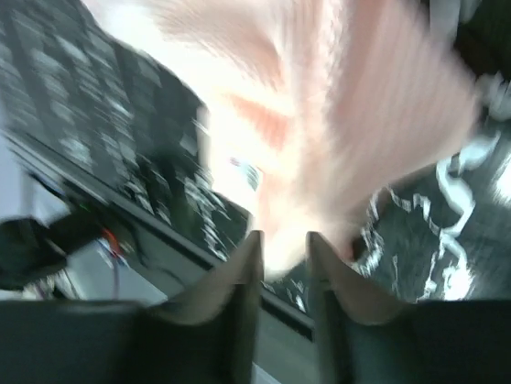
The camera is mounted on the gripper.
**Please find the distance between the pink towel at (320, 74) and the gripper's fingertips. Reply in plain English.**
7 centimetres, roughly.

